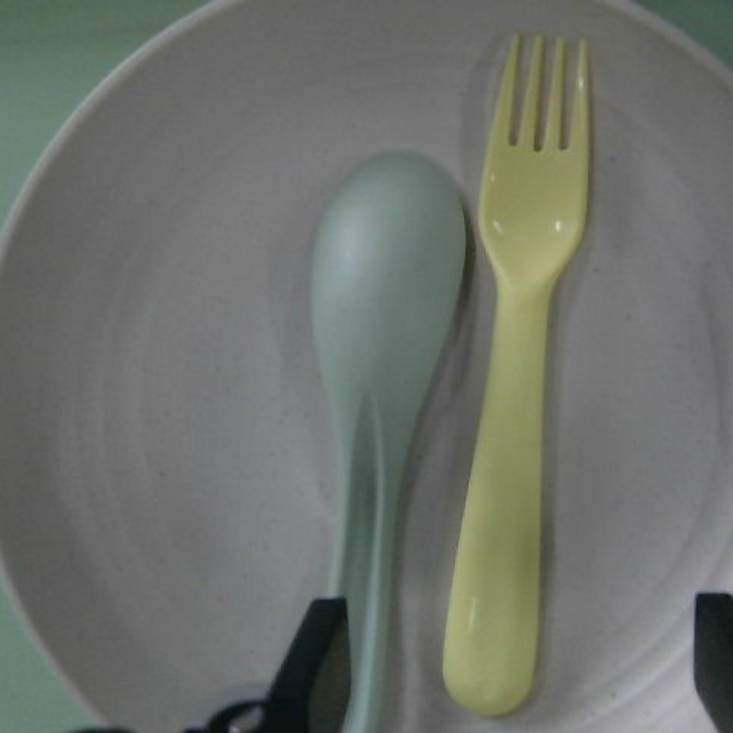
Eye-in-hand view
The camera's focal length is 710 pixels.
Image up/down needed from the gripper's centerline for the fork at (535, 171): up
Image up/down needed from the gripper's centerline for the plate at (159, 474): up
the plate at (159, 474) distance to camera: 17.7 cm
